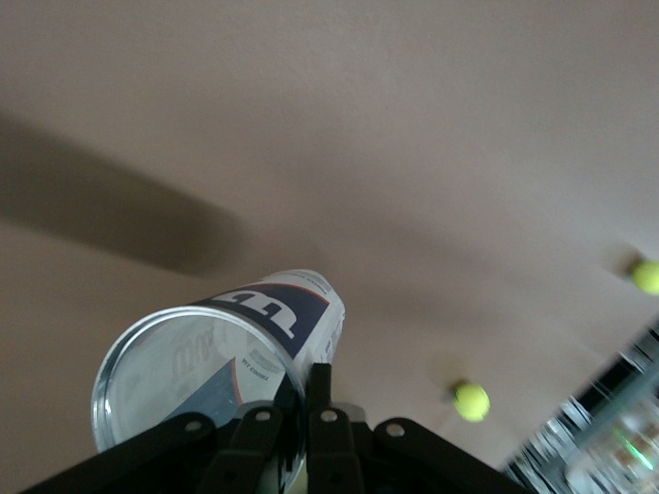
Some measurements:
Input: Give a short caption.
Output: Gripper at a labelled can
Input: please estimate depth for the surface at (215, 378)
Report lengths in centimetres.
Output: 21.0 centimetres.
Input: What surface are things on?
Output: A plain, brownish-grey surface
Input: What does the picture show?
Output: A black gripper is at a shiny-rimmed cylindrical container with a blue and white label, with two yellow-green balls and a blurry metallic object nearby on a plain surface.
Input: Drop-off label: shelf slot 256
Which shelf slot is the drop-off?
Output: The drop-off is shelf slot 256.
